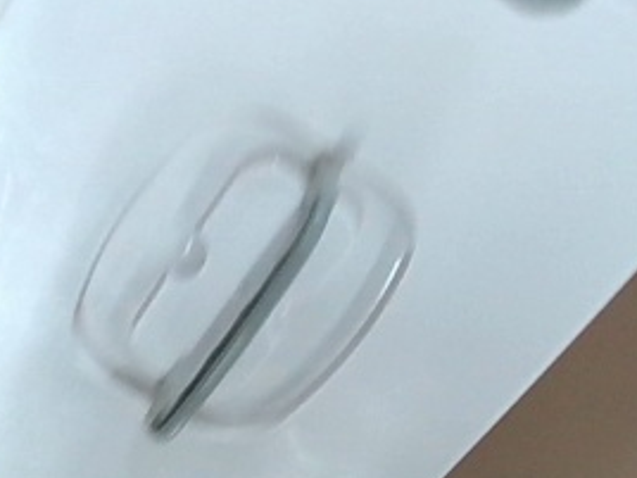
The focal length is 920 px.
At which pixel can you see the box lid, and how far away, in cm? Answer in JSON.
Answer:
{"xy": [276, 151], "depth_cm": 31.3}

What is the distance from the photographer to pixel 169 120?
308 millimetres

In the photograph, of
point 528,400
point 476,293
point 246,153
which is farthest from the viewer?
point 528,400

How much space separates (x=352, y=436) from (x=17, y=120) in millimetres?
175

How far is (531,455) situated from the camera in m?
0.575

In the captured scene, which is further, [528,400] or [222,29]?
[528,400]

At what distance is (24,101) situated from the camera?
0.303m

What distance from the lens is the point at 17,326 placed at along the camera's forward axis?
341mm

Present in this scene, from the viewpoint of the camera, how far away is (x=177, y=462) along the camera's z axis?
372 millimetres

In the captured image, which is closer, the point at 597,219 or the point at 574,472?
the point at 597,219

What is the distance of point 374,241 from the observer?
0.329m

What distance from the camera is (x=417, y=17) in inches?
11.42

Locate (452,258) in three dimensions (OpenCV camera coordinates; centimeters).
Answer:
(4.9, 0.7, 33.3)

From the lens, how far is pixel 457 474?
0.582 metres

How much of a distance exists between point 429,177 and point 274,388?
0.105 meters

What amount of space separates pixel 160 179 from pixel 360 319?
9.0 cm

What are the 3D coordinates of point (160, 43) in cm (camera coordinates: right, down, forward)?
(-5.0, -6.2, 29.5)

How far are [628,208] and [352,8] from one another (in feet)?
0.399
